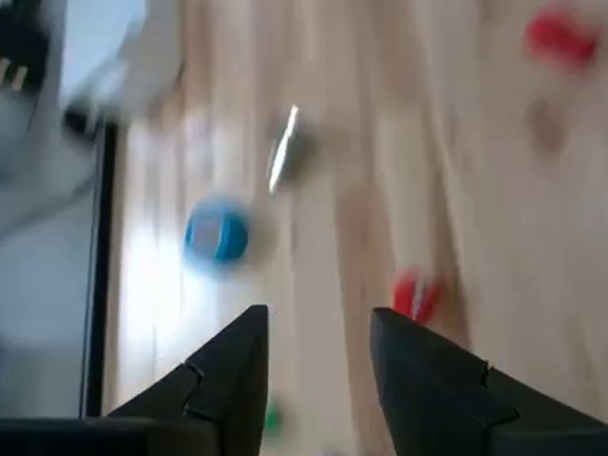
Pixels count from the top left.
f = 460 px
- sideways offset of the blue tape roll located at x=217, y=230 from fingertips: 6.6 centimeters to the left
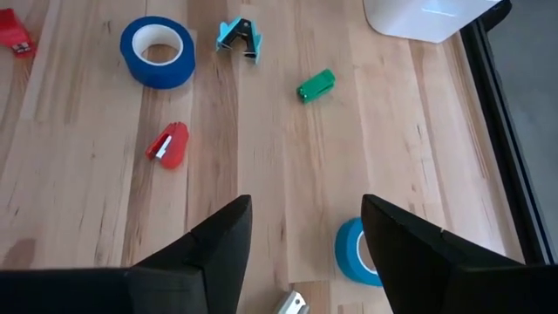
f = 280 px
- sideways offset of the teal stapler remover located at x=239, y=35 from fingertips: 5.8 centimeters to the left
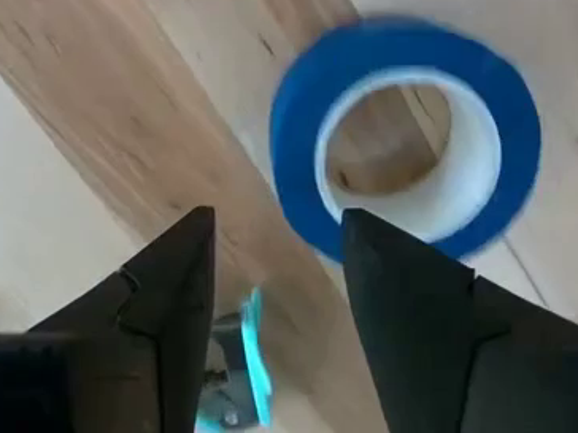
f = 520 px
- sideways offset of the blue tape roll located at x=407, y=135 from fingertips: 3.7 centimeters to the right
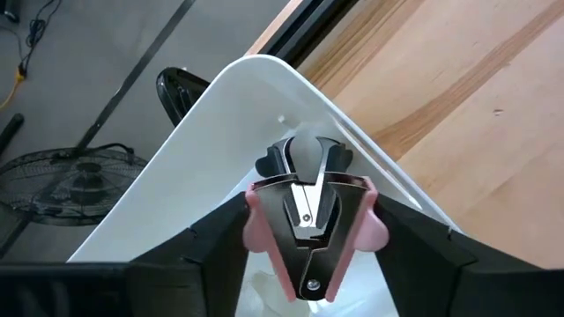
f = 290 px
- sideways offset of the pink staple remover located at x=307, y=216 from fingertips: 0.2 centimeters to the left
